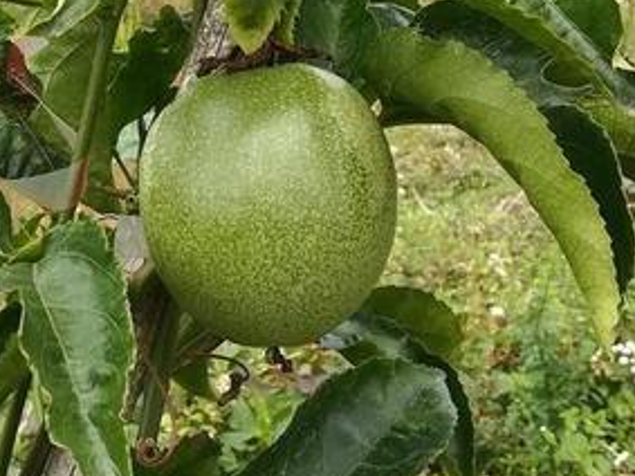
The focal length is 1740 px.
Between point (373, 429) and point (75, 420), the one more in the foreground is point (75, 420).
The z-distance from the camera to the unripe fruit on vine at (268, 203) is 0.455 metres.
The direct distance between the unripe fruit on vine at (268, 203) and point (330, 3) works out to 0.072 metres.
